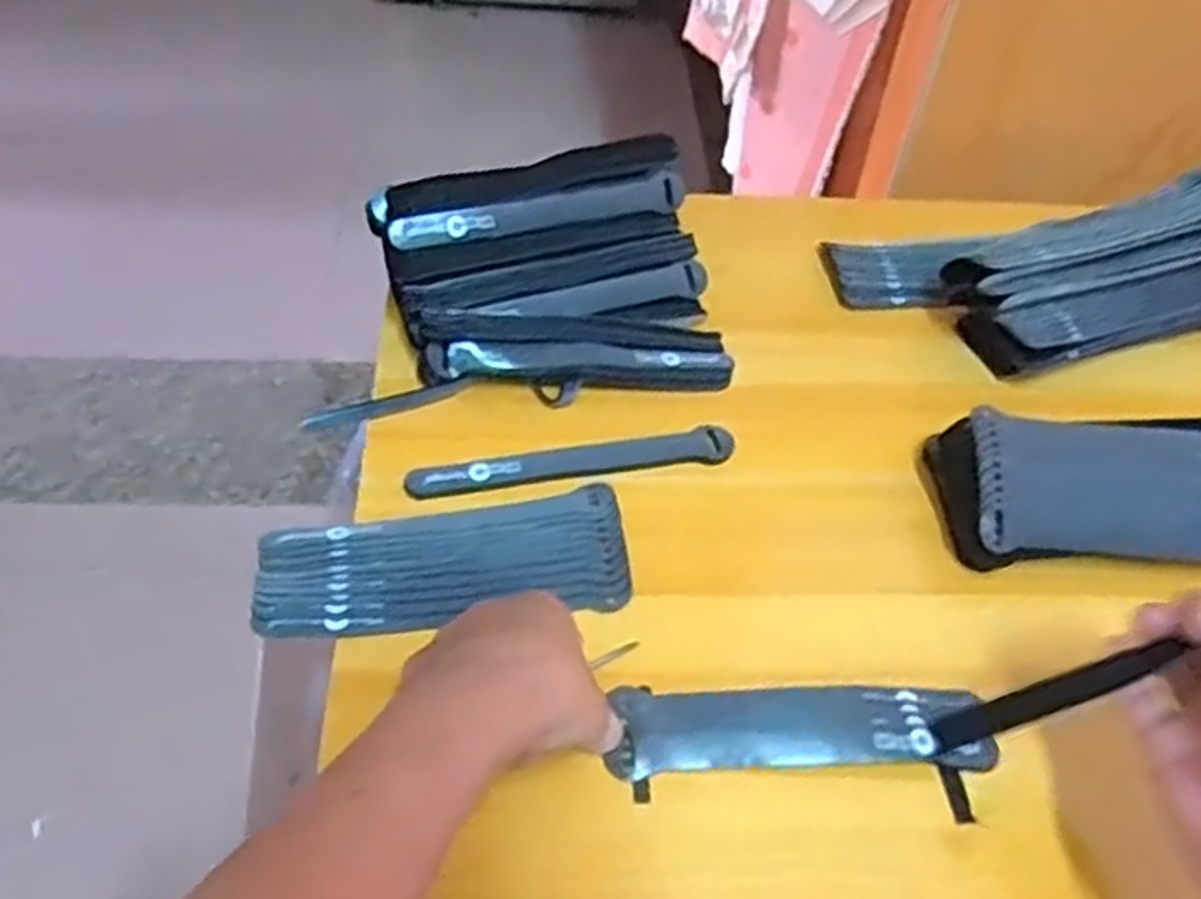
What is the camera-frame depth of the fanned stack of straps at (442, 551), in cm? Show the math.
Edge pixels: (252, 599), (625, 544)
Physical size across the view ~ 21.0 cm
Size in pixels = sqrt((625 - 252)**2 + (599 - 544)**2) = 377 px
Focal length ~ 1010 px
Depth = focal length * physical size / size in pixels = 1010 * 21.0 / 377 = 56.3 cm
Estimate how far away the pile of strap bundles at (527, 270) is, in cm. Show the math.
Edge pixels: (403, 326), (703, 265)
Physical size across the view ~ 20.1 cm
Size in pixels = sqrt((703 - 403)**2 + (326 - 265)**2) = 306 px
Depth = focal length * physical size / size in pixels = 1010 * 20.1 / 306 = 66.3 cm
